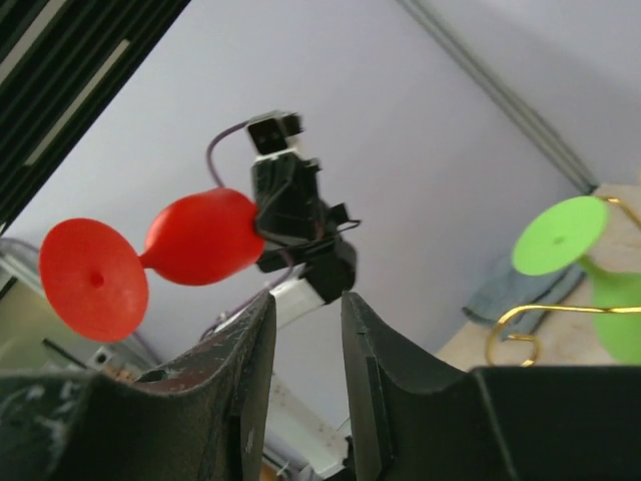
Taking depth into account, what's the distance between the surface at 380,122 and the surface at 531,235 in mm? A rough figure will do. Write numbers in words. six hundred sixteen millimetres
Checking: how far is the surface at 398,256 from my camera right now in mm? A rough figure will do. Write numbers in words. nine hundred forty-one millimetres
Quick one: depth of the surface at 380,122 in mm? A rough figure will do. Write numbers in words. eight hundred seventy-eight millimetres
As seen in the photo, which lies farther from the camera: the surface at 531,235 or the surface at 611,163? the surface at 611,163
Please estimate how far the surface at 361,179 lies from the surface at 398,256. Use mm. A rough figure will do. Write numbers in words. two hundred three millimetres
